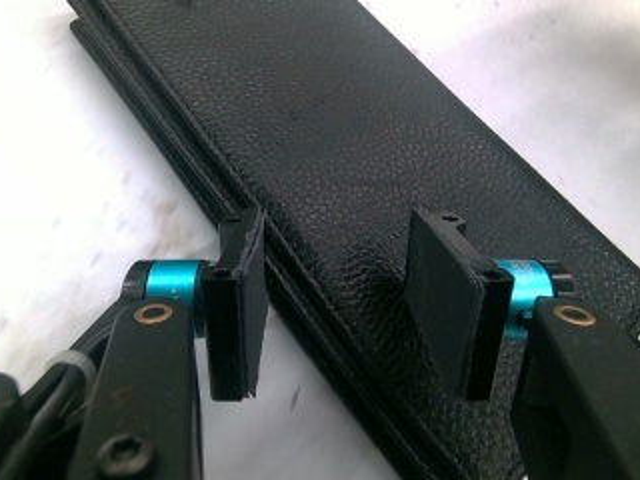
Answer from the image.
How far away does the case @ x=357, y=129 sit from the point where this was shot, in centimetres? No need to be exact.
about 14 centimetres
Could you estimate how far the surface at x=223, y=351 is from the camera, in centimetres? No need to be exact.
about 7 centimetres
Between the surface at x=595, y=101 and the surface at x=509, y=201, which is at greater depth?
the surface at x=595, y=101
